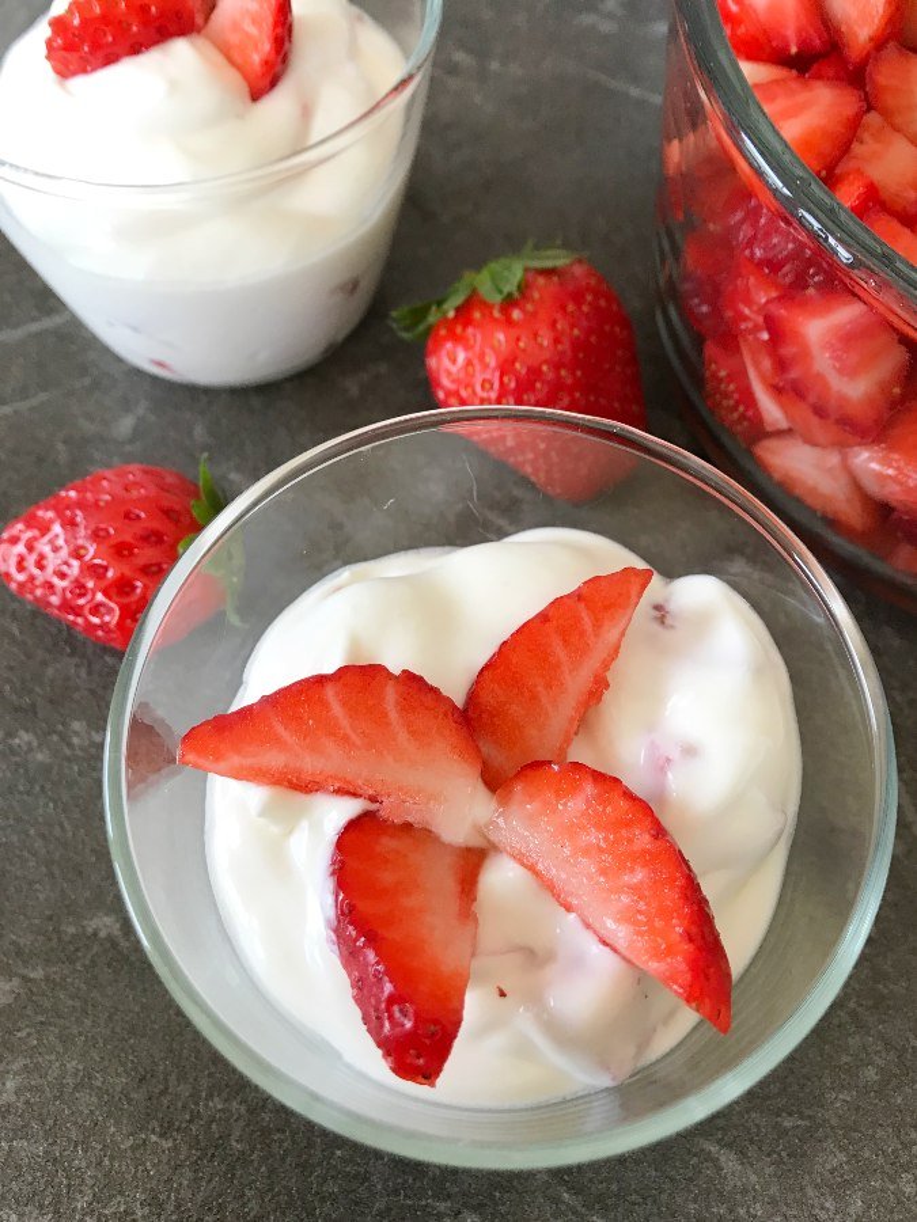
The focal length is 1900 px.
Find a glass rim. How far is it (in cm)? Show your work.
Pixel: (625, 1130)
Edges: (109, 842), (891, 777)
Size in the image = sqrt((891 - 109)^2 + (842 - 777)^2) = 785 px
Actual size: about 9.2 cm
Depth = focal length * actual size / size in the image = 1900 * 9.2 / 785 = 22.3 cm
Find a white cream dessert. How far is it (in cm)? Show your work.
Pixel: (639, 733)
Edges: (268, 994), (765, 636)
Size in the image = sqrt((765 - 268)^2 + (994 - 636)^2) = 613 px
Actual size: about 7.3 cm
Depth = focal length * actual size / size in the image = 1900 * 7.3 / 613 = 22.6 cm
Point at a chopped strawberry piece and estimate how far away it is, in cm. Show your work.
Pixel: (355, 747)
Edges: (189, 731), (480, 766)
Size in the image = sqrt((480 - 189)^2 + (766 - 731)^2) = 293 px
Actual size: about 3.4 cm
Depth = focal length * actual size / size in the image = 1900 * 3.4 / 293 = 22.0 cm
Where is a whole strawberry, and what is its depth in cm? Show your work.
Pixel: (534, 359)
Edges: (466, 272), (618, 465)
Size in the image = sqrt((618 - 466)^2 + (465 - 272)^2) = 246 px
Actual size: about 3.5 cm
Depth = focal length * actual size / size in the image = 1900 * 3.5 / 246 = 27.0 cm
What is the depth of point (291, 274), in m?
0.263
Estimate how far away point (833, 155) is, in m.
0.236
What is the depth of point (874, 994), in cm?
25.0
